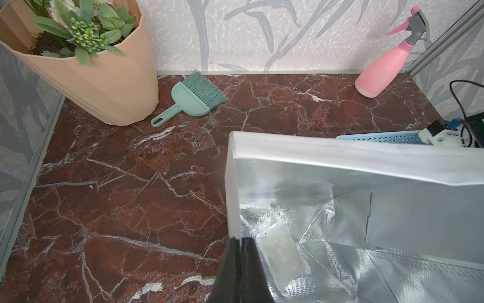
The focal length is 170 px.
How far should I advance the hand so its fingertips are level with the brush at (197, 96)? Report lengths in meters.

Around 0.405 meters

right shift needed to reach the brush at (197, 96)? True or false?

False

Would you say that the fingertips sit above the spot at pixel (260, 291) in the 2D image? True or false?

True

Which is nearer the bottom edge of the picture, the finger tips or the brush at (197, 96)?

The finger tips

